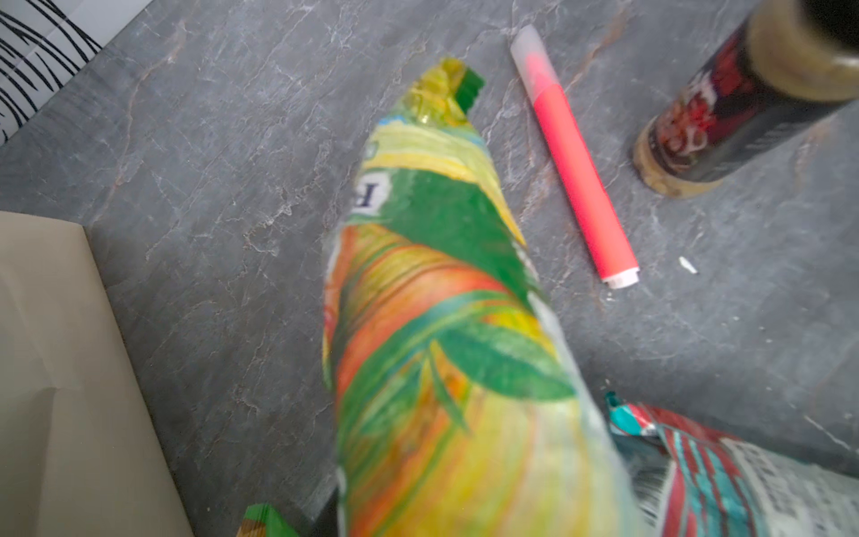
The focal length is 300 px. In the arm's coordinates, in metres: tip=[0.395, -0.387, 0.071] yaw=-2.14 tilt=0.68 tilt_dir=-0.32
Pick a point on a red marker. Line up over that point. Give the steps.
Red marker: pixel (576, 171)
Going straight down, the gripper lands at: (447, 403)
Offset right in the image ≈ 0.066 m
Offset up in the image ≈ 0.103 m
Image right, in the arm's axes = (cos(yaw), sin(yaw)) = (cos(-2.14), sin(-2.14)) = (-0.539, -0.842)
Image up, in the arm's axes = (-sin(yaw), cos(yaw)) = (0.842, -0.539)
Move = offset right * image right + offset up * image up = 0.066 * (-0.539, -0.842) + 0.103 * (0.842, -0.539) = (0.051, -0.111) m
New position = tip + move = (0.395, -0.387) + (0.051, -0.111) = (0.446, -0.498) m
Distance to move = sqrt(0.051^2 + (-0.111)^2) = 0.122 m
Lined up to begin with (within 0.02 m)? 0.122 >= 0.02, so no
